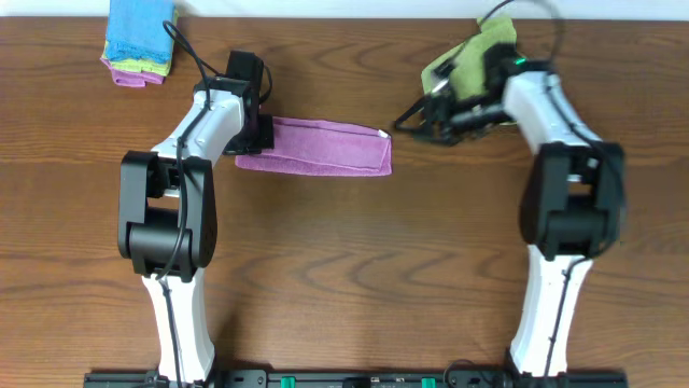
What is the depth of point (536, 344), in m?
0.651
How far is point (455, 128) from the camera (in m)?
0.820
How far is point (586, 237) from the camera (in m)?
0.575
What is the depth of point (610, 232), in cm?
57.1
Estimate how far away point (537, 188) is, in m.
0.578
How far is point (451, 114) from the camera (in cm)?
80.8
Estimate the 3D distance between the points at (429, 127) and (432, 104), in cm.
3.9
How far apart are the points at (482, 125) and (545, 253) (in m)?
0.295
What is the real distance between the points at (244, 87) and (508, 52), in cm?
42.9
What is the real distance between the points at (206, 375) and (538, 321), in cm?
45.4
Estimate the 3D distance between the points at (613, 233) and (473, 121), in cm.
30.9
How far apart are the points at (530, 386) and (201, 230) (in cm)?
48.9
